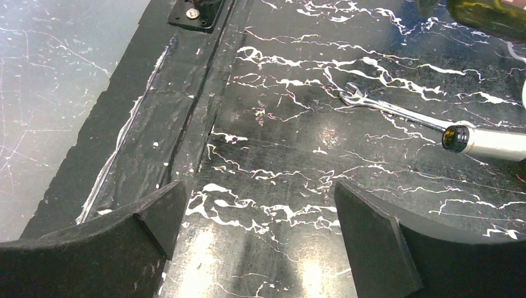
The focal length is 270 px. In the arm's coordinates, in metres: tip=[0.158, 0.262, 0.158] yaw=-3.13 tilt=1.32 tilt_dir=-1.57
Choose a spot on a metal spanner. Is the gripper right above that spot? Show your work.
Metal spanner: pixel (355, 99)
Where the gripper would land: (255, 230)
Offset right in the image ≈ 0.127 m
Offset up in the image ≈ 0.162 m
Image right, in the arm's axes = (cos(yaw), sin(yaw)) = (cos(-3.13), sin(-3.13)) = (-1.000, -0.012)
Image up, in the arm's axes = (-sin(yaw), cos(yaw)) = (0.012, -1.000)
Move = offset right × image right + offset up × image up = 0.127 × (-1.000, -0.012) + 0.162 × (0.012, -1.000) = (-0.125, -0.164) m
Goal = tip + move = (0.158, 0.262) + (-0.125, -0.164) = (0.033, 0.098) m
Length of the move = √((-0.125)² + (-0.164)²) = 0.206 m
Lined up (within 0.02 m)? 0.206 ≥ 0.02, so no
